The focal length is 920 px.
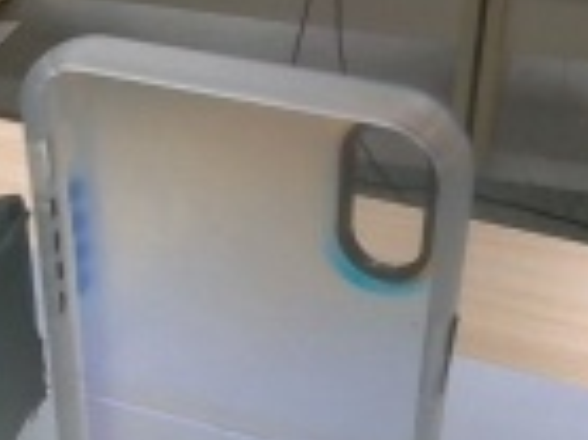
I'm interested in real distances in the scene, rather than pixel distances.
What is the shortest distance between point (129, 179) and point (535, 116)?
1713 millimetres

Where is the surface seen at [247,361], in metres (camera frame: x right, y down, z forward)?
(-0.008, 0.025, 0.167)

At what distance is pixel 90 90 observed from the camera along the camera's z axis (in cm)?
14.5

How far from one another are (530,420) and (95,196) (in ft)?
0.555

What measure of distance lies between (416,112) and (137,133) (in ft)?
0.147

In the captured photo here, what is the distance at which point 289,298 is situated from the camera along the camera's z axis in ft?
0.514

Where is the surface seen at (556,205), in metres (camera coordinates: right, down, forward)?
(0.452, -0.026, 1.567)

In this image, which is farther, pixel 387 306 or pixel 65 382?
pixel 65 382

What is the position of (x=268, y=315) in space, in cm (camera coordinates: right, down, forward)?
(-0.4, 1.6, 16.0)

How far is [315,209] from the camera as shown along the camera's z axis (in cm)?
14.5

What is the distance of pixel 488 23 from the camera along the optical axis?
1403 mm

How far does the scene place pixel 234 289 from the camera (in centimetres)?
15.9

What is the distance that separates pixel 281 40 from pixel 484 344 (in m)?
1.411

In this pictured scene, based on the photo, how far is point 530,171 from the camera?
1.645 metres

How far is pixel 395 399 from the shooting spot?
16.2 cm

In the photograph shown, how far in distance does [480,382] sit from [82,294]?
157 millimetres

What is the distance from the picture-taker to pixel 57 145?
15.3 cm

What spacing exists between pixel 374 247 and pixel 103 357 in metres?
0.059

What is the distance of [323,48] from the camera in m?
1.508
